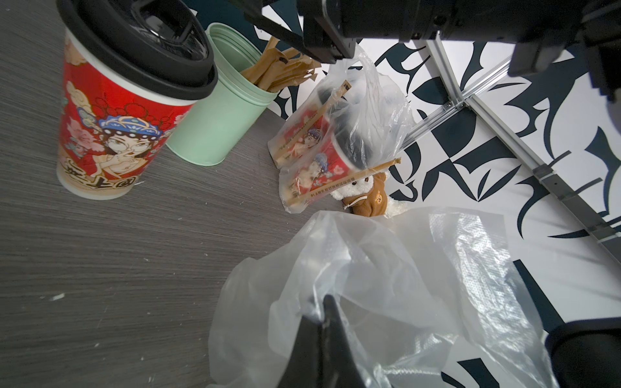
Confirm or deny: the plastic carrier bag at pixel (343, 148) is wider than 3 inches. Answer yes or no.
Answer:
yes
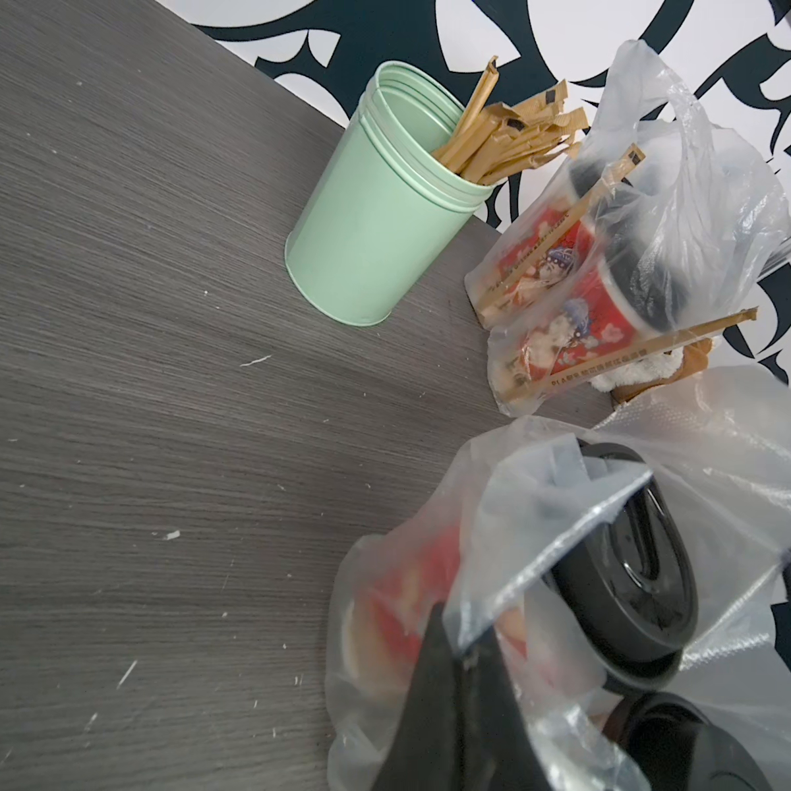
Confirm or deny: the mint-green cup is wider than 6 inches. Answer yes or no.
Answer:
no
